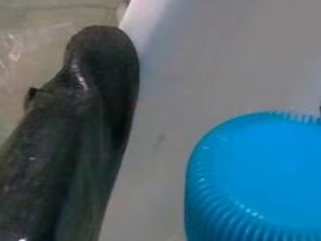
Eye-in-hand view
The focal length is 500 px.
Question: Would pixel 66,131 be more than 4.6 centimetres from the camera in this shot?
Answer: yes

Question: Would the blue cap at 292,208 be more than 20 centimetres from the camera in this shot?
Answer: no

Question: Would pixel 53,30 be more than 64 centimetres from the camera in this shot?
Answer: no

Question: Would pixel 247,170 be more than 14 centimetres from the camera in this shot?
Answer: no

